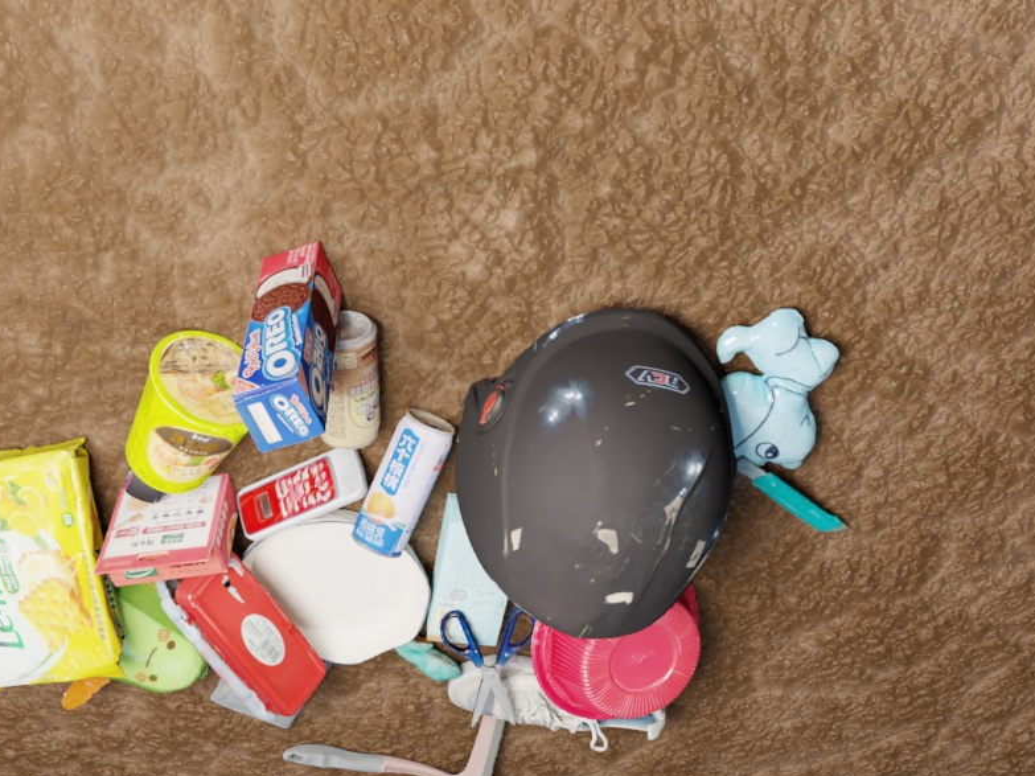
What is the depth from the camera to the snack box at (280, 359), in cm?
96.6
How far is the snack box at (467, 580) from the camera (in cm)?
123.4
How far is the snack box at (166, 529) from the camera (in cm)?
116.1
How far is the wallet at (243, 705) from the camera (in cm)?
136.0
